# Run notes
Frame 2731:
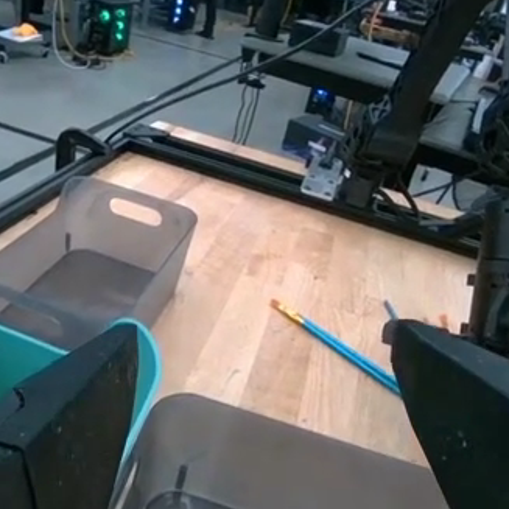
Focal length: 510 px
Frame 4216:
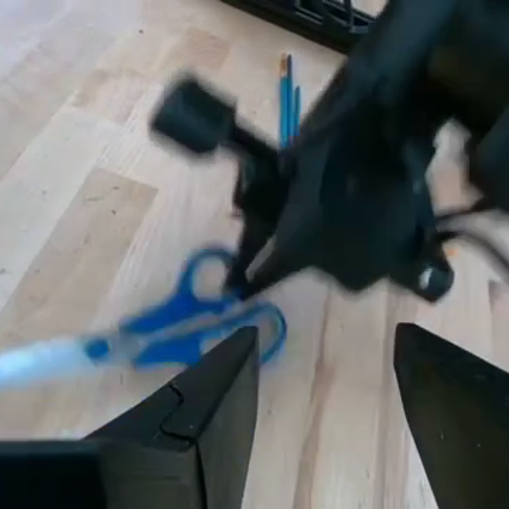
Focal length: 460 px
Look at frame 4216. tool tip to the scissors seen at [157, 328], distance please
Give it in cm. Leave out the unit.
18.6

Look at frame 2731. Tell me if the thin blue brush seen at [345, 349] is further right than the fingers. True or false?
True

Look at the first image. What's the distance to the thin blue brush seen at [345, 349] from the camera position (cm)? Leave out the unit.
47.8

